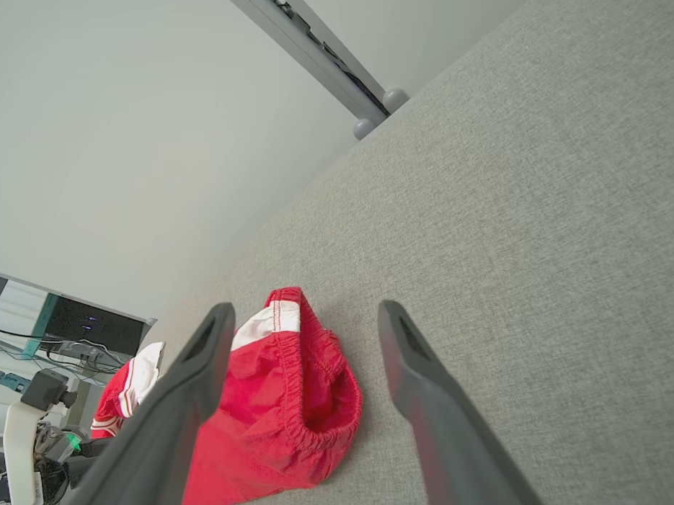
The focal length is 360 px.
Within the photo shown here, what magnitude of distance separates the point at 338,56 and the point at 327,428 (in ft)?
1.798

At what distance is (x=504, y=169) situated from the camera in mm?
241

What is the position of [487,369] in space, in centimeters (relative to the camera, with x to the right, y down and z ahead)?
(7.7, 6.0, 19.0)

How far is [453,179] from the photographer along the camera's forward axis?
268 millimetres

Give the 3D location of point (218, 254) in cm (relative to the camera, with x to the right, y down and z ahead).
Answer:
(-31.3, 0.5, 89.7)

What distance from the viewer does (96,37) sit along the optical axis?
0.478 meters

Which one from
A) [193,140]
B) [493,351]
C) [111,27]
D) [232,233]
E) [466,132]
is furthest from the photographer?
[232,233]

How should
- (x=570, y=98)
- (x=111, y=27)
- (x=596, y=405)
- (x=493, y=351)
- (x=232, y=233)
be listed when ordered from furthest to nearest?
(x=232, y=233), (x=111, y=27), (x=570, y=98), (x=493, y=351), (x=596, y=405)

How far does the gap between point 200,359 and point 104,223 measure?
856 mm

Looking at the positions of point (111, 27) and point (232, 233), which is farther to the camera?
point (232, 233)

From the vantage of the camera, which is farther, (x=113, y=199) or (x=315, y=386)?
(x=113, y=199)

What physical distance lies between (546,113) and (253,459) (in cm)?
29.6

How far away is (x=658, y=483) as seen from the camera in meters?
0.130

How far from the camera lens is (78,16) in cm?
45.3

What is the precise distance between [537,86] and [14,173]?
0.871 m

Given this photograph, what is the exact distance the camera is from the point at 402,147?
33.3cm

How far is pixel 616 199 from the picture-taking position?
0.184m

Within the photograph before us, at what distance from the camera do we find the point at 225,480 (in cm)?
25.0

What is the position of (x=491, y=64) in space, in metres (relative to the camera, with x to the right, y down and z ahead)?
(0.129, -0.159, 0.306)

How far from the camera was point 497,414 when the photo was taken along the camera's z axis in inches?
6.94

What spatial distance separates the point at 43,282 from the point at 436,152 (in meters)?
1.083

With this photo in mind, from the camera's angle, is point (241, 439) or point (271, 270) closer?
point (241, 439)

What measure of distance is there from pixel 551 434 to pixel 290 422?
0.128m
